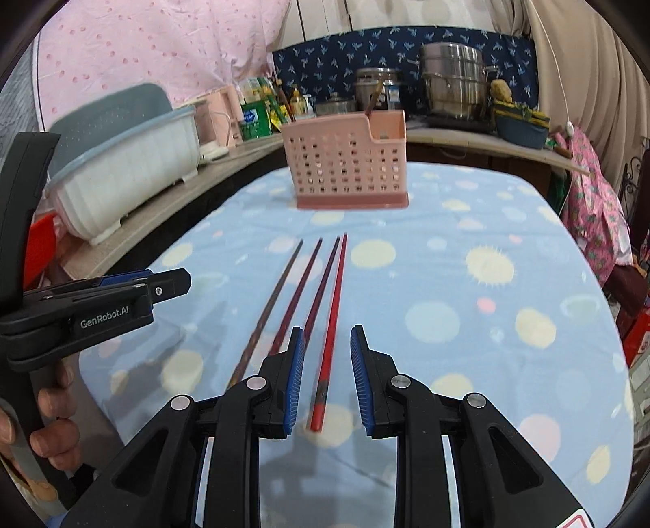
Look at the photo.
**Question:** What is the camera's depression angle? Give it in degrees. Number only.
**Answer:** 37

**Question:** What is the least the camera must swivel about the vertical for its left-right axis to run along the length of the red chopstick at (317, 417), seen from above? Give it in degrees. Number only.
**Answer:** 77

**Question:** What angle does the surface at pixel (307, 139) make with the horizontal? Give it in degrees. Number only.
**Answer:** 88

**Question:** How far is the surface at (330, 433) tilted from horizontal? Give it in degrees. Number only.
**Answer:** 0

